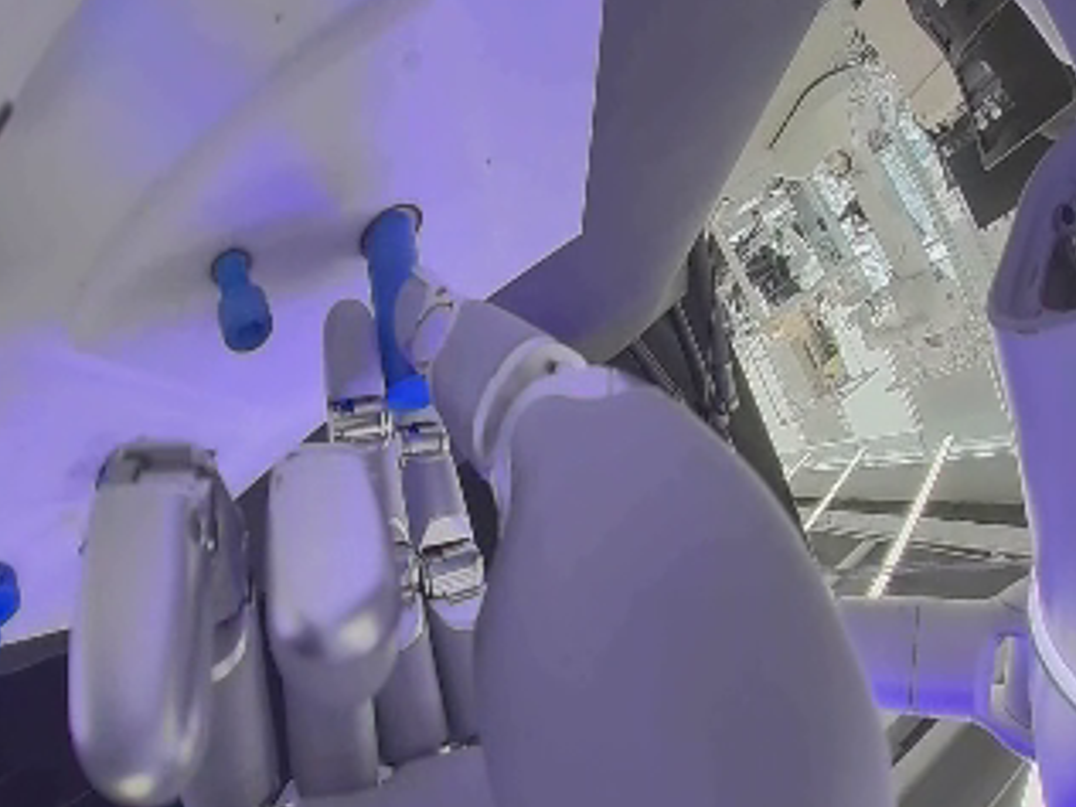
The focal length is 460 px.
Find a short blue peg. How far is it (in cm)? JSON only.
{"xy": [240, 297], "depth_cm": 9.6}
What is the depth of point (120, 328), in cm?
9.3
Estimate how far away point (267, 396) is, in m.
0.173
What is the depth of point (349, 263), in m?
0.139
